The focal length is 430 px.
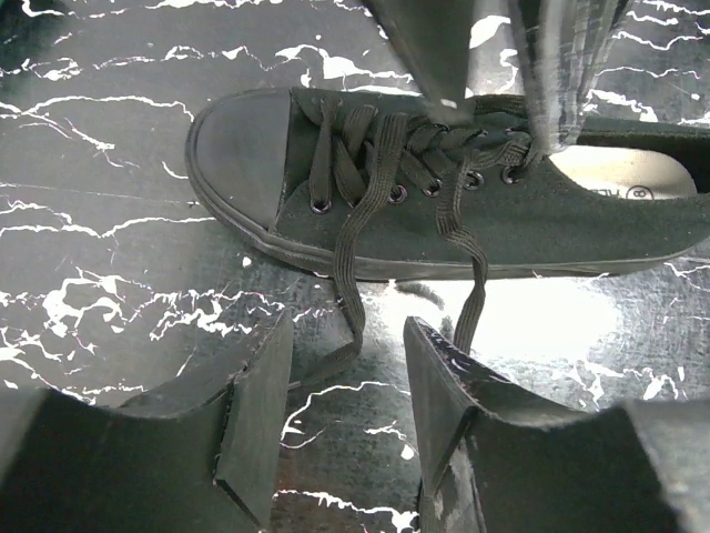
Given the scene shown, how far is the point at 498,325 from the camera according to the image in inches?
8.63

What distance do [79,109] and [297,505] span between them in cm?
24.7

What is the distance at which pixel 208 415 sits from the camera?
68mm

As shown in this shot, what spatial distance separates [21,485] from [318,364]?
0.187 metres

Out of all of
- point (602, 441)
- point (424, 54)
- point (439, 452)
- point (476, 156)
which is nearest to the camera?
point (602, 441)

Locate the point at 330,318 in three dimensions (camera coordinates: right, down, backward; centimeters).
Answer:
(-1.4, 2.4, -22.2)

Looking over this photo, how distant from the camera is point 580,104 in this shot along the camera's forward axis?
0.343 feet

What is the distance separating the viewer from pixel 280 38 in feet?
0.820

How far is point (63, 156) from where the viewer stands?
241mm

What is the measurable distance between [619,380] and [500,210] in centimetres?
11.2

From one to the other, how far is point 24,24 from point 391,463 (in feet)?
1.066

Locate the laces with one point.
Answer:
(353,239)

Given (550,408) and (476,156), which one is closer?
(550,408)

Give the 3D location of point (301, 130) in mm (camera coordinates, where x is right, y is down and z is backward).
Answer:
(-25, -62, -191)

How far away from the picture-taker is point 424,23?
11.3 centimetres

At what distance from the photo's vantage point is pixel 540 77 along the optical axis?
0.328ft

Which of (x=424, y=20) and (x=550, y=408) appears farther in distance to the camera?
(x=424, y=20)

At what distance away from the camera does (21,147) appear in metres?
0.242
